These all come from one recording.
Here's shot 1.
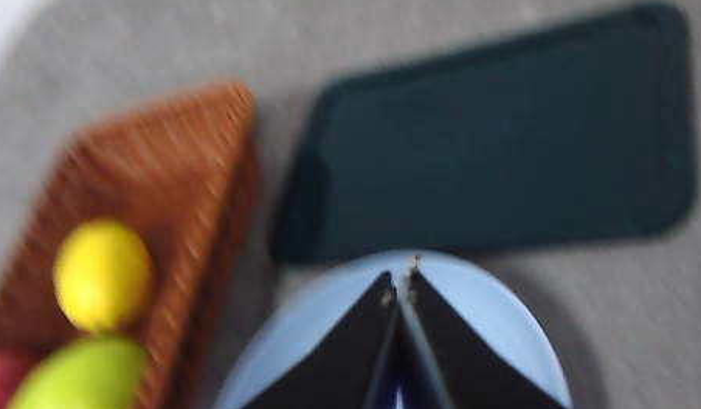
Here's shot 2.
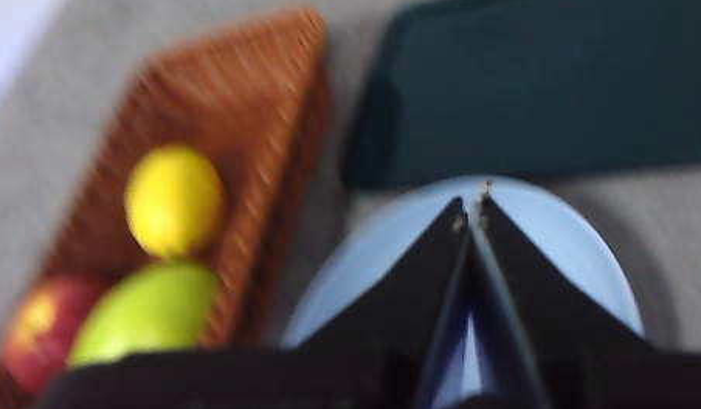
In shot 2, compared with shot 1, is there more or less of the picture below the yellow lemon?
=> More.
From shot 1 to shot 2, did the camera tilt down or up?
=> Down.
